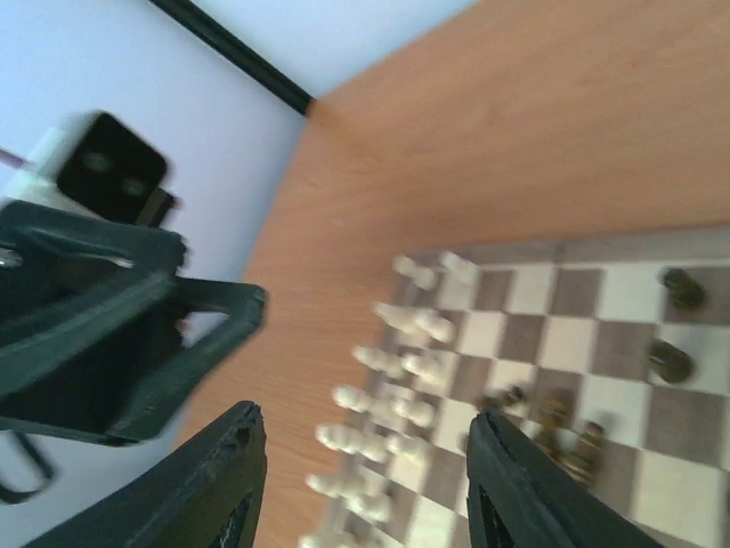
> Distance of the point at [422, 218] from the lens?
The range from the camera to the point at [422, 218] is 432 mm.
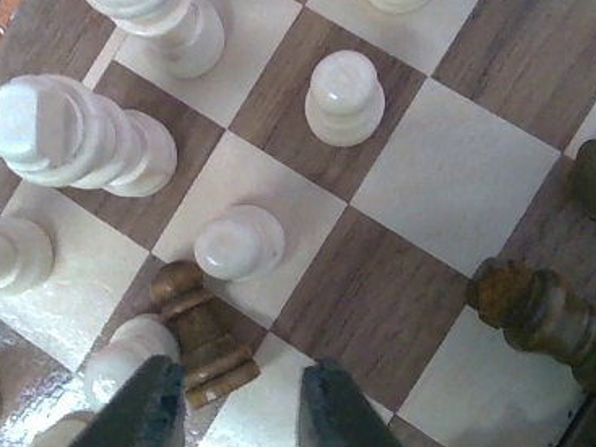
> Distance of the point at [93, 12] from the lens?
The range from the camera to the point at [93, 12] is 133 mm.
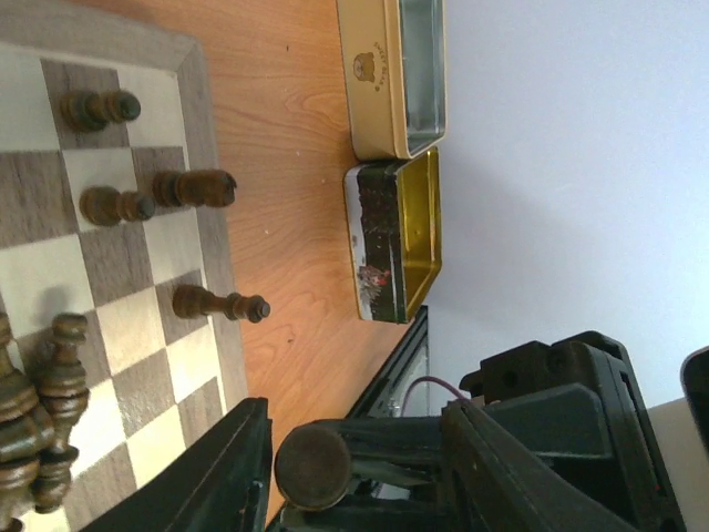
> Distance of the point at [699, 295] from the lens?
The range from the camera to the point at [699, 295] is 582 mm.
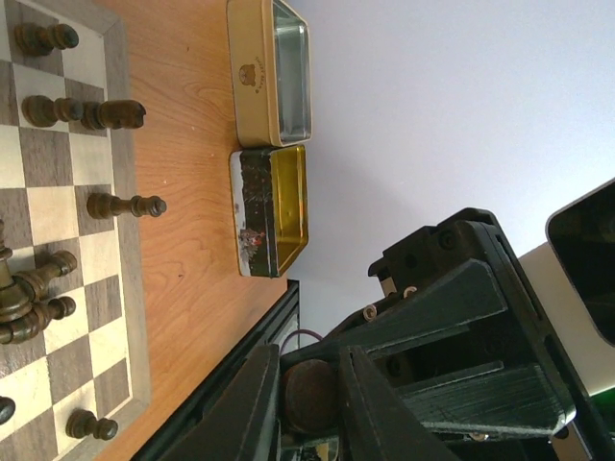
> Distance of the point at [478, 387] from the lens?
The range from the camera to the point at [478, 387] is 104 mm.
